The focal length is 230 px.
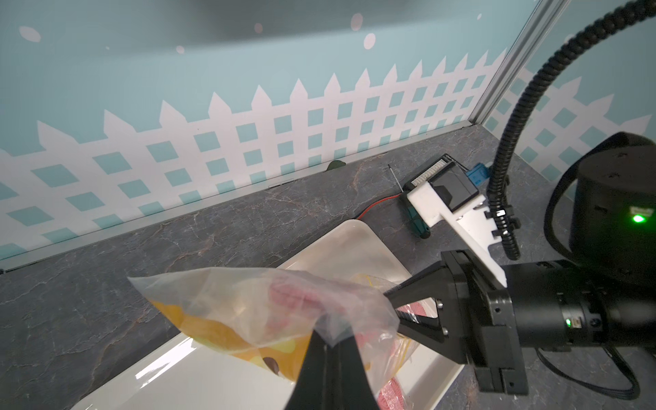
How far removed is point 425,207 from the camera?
18.6 cm

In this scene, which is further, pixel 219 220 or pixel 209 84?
pixel 219 220

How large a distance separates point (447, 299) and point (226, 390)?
25.2 centimetres

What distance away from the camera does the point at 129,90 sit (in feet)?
0.873

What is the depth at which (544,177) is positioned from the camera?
551 millimetres

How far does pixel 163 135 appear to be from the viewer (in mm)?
316

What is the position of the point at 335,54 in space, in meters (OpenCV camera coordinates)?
(0.006, -0.206, 0.349)

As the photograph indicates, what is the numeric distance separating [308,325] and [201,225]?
1.132ft

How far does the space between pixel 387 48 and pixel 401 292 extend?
0.360 metres

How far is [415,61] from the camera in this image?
0.427m

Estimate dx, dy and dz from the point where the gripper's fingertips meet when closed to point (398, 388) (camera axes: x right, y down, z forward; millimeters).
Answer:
(77, 153, 168)

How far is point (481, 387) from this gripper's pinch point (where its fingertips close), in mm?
139

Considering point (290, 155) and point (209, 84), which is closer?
point (209, 84)

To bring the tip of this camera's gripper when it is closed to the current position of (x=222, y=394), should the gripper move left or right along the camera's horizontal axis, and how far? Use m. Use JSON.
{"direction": "left", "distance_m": 0.119}

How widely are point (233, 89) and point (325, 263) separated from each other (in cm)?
26.8

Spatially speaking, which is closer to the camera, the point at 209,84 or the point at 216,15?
the point at 216,15

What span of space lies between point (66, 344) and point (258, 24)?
419mm

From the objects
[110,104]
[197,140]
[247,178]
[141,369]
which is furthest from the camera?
[247,178]

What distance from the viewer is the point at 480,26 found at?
0.437 metres

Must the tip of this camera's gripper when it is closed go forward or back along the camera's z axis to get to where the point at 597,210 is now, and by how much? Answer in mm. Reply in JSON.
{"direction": "forward", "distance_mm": 45}

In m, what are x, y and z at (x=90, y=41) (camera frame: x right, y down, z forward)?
(-0.238, -0.145, 0.226)

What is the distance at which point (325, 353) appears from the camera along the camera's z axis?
2.86 inches

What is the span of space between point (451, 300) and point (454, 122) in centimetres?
58.4

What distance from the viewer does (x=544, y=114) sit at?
1.701 ft

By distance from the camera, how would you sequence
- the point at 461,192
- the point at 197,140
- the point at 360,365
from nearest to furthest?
the point at 360,365
the point at 461,192
the point at 197,140

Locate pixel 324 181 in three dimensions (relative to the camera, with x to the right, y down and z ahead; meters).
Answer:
(-0.013, -0.032, 0.444)

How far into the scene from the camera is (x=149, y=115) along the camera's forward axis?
293 mm
